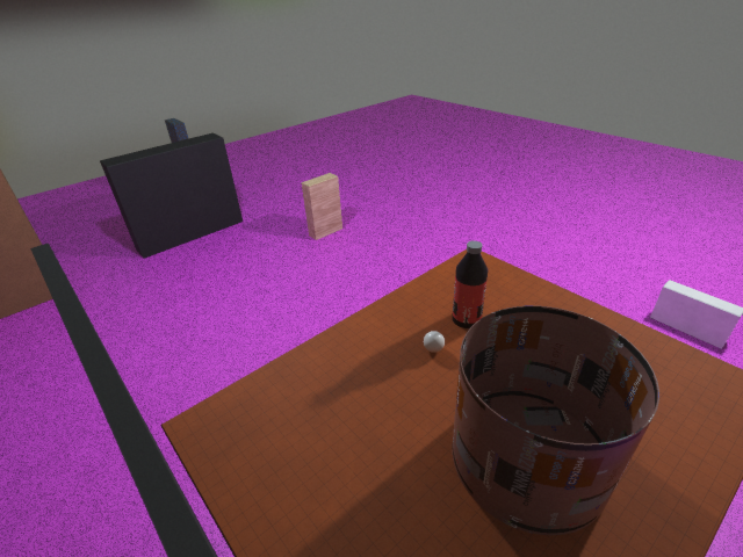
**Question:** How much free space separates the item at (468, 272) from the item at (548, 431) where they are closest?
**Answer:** ~7.4 inches

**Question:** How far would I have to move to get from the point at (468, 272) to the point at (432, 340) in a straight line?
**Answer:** ~6.1 inches

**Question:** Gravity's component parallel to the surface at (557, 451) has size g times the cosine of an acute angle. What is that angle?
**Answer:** ~0 degrees

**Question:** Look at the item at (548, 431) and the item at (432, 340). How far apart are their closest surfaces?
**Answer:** ~5.3 inches

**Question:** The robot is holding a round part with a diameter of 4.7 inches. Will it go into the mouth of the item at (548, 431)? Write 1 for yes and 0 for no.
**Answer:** 1

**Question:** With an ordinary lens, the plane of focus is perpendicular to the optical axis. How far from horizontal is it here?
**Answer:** ~55 degrees

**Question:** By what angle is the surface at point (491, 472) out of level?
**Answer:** ~89 degrees

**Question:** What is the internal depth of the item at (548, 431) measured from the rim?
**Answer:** ~8.1 inches

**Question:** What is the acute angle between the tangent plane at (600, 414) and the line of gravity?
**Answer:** ~1 degree

